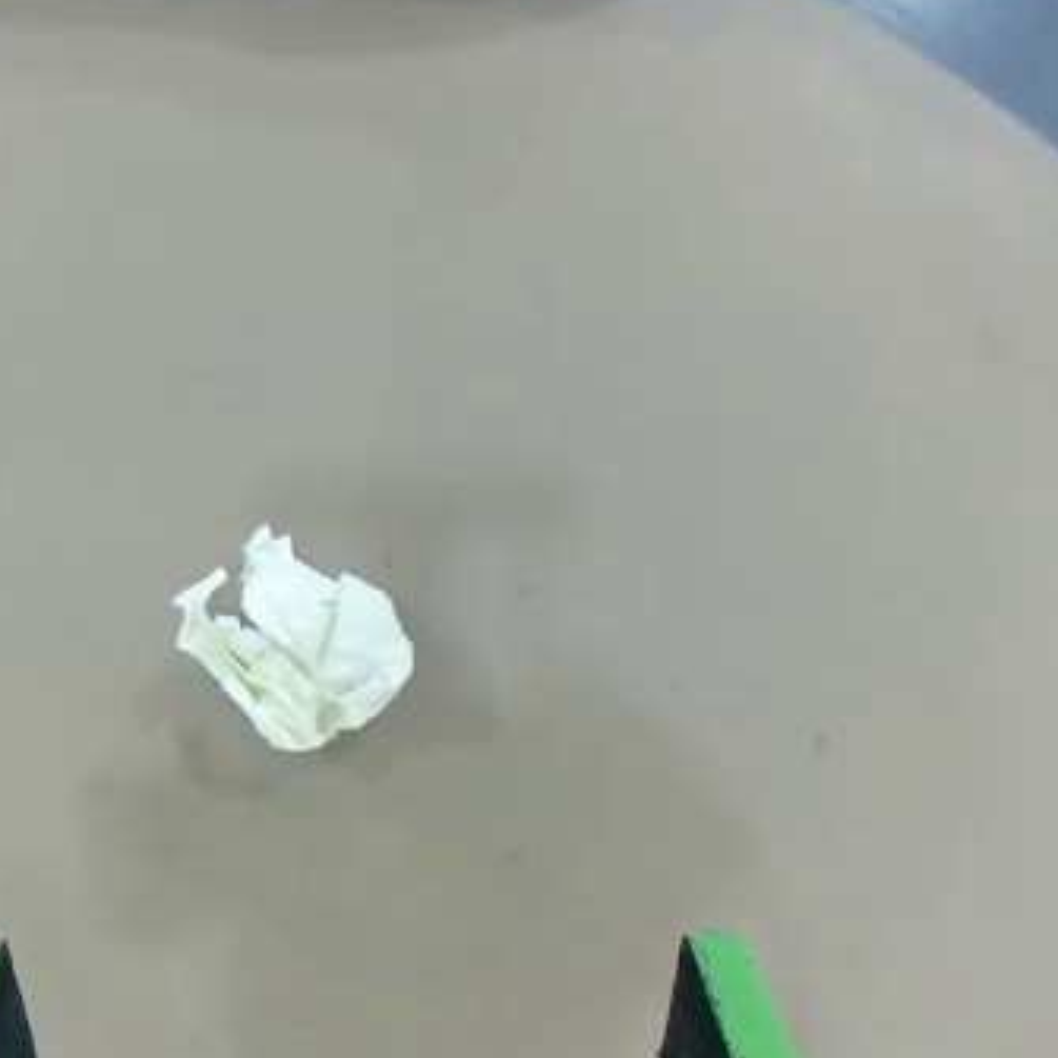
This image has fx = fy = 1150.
1. Does the crumpled paper seen at <295, 652> fit in 7 cm of space side to side?
yes
2. Between the crumpled paper seen at <295, 652> and the table seen at <778, 491>, what's the distance?
About 13.8 cm apart.
3. How far does the camera sit from the table seen at <778, 491>?
29.8 cm.
